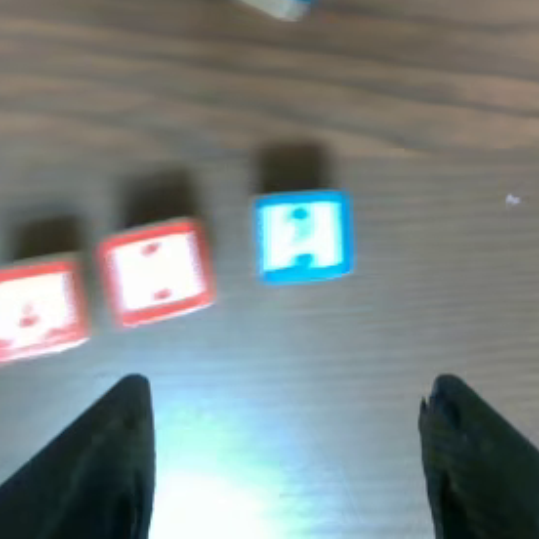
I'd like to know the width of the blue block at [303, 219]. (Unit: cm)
3.3
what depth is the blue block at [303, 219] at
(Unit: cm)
22.2
